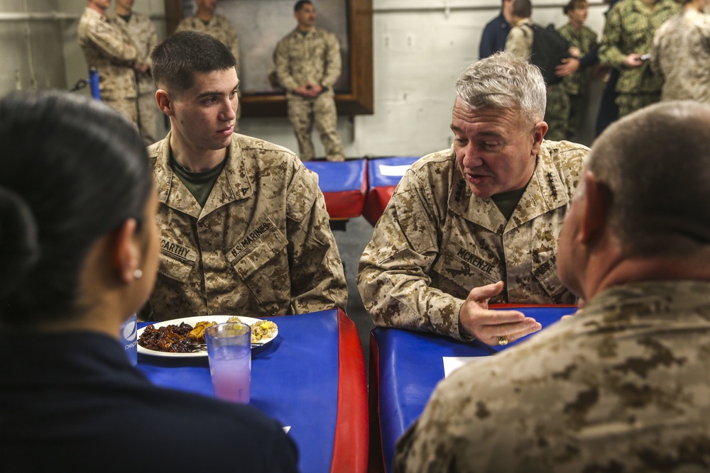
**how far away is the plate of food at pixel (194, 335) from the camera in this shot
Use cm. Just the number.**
189

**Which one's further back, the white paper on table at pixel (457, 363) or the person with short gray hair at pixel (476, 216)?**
person with short gray hair

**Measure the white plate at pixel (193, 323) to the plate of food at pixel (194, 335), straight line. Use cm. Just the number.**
10

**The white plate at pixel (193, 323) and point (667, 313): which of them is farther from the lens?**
white plate at pixel (193, 323)

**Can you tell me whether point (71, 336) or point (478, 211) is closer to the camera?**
point (71, 336)

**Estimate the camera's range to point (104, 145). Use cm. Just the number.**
120

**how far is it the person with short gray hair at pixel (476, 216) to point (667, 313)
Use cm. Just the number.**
96

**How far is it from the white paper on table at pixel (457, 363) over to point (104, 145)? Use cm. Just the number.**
87

